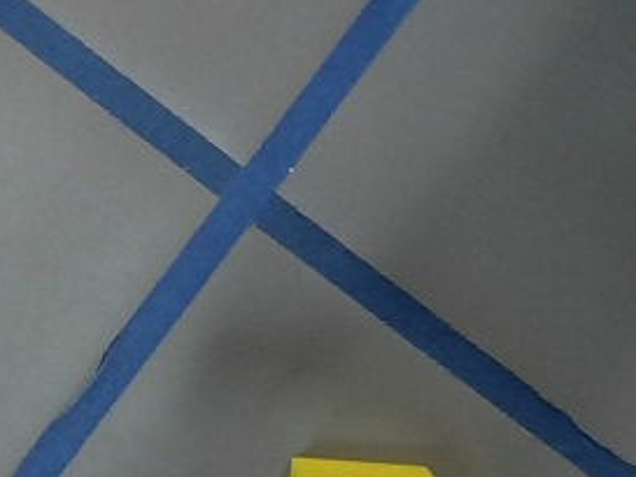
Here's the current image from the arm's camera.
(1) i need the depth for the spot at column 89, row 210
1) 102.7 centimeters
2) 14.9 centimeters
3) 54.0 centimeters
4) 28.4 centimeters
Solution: 4) 28.4 centimeters
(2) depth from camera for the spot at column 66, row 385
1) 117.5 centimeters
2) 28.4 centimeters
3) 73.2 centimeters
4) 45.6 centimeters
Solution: 2) 28.4 centimeters
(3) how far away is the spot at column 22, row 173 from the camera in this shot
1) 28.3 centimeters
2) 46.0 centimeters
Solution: 1) 28.3 centimeters
